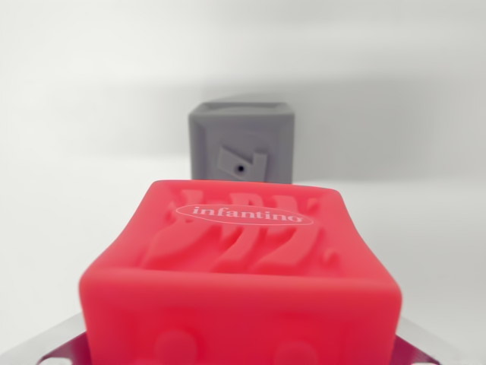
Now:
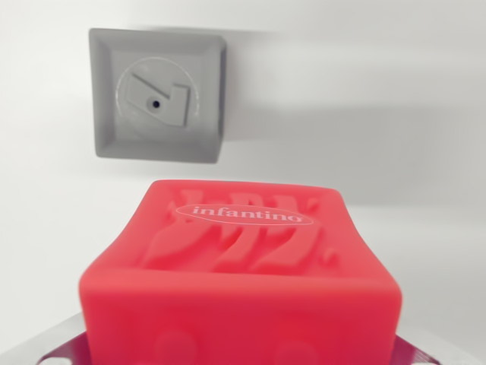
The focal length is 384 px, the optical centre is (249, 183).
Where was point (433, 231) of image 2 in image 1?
[472, 251]
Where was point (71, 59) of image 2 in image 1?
[153, 125]
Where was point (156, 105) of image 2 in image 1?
[241, 169]
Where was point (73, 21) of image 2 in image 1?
[155, 94]
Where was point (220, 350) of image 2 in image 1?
moved
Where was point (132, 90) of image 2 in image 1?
[221, 158]
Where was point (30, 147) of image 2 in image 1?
[119, 199]
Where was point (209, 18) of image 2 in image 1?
[270, 84]
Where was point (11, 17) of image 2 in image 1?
[102, 93]
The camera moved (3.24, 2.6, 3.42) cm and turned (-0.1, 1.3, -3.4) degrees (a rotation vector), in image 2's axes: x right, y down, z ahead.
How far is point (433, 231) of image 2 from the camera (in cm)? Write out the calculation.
Match in image 1: (472, 251)
Lens distortion: small
With the camera's turn undone = (472, 251) rotated by (0.1, -1.3, 3.4) degrees = (456, 262)
Shift in y = 262 - 231 = 31 px
Pixels from centre = 262 - 183 = 79 px
Depth = (focal length · move down - pixels from centre · move ahead) / shift = (384 · 2.6 - 79 · 3.42) / 31 = (998.4 - 270.18) / 31 = 728.22 / 31 = 23.5 cm
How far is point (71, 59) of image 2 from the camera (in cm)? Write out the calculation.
Match in image 1: (153, 125)
Lens distortion: small
With the camera's turn undone = (153, 125) rotated by (0.1, -1.3, 3.4) degrees = (147, 118)
Shift in x = 147 - 71 = 76 px
Pixels from centre = 147 - 249 = -102 px
Depth = (focal length · move right - pixels from centre · move ahead) / shift = (384 · 3.24 - (-102) · 3.42) / 76 = (1244.16 - (-348.84)) / 76 = 1593 / 76 = 21.0 cm
